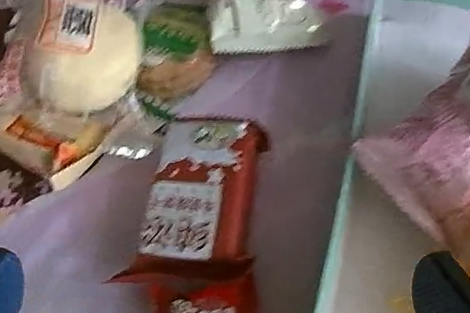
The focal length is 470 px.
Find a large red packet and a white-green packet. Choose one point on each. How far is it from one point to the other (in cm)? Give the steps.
Large red packet: pixel (199, 195), depth ≈ 18.8 cm
White-green packet: pixel (260, 11), depth ≈ 24.3 cm
Gap in the image plane ≈ 9.2 cm
Depth gap = 24.3 - 18.8 = 5.5 cm
Distance = √(gap in the image plane² + depth gap²) = √(9.2² + 5.5²) = 10.7 cm
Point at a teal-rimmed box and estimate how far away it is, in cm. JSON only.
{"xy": [329, 263], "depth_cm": 15.6}
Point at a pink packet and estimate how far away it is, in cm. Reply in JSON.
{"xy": [458, 156], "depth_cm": 15.7}
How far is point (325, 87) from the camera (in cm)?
23.7
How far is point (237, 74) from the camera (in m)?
0.250
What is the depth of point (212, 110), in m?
0.239
